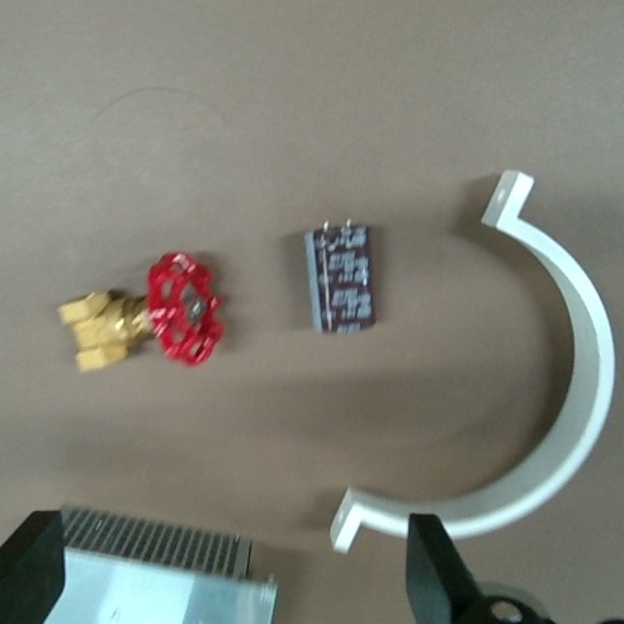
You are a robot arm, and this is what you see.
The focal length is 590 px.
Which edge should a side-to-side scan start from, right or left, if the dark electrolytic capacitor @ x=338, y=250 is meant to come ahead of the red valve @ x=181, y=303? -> Right
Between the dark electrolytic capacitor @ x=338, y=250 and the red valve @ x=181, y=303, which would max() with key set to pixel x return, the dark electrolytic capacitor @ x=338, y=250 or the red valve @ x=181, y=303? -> The dark electrolytic capacitor
